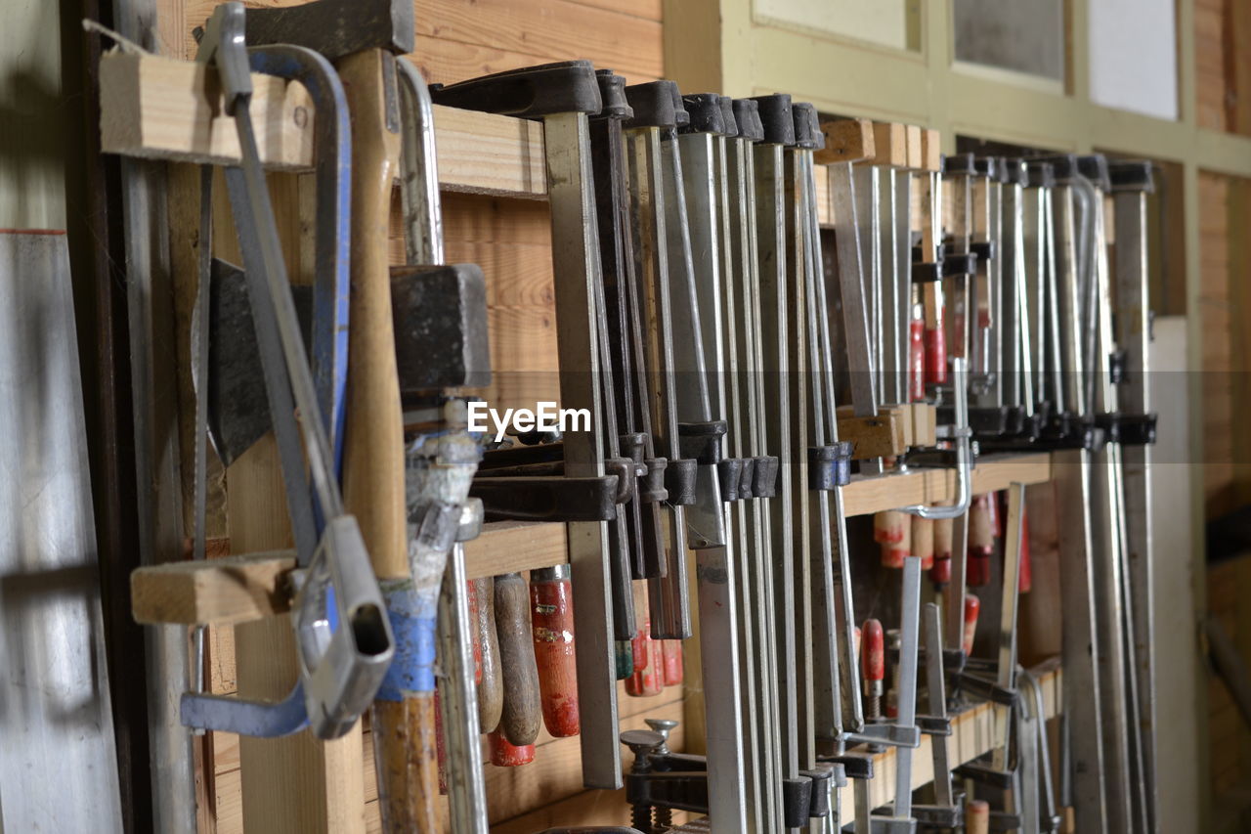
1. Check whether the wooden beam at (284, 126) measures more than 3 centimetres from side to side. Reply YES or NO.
YES
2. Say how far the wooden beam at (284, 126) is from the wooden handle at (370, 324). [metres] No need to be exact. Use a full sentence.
Taking depth into account, the wooden beam at (284, 126) and the wooden handle at (370, 324) are 0.15 metres apart.
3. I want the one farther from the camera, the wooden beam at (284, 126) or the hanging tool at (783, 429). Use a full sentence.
Of the wooden beam at (284, 126) and the hanging tool at (783, 429), the camera is farther from the hanging tool.
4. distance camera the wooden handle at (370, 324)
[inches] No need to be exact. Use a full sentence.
Relative to the camera, the wooden handle at (370, 324) sits at a depth of 54 inches.
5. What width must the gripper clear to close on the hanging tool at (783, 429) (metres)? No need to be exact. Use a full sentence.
The real-world width of the hanging tool at (783, 429) is close to 0.03 metres.
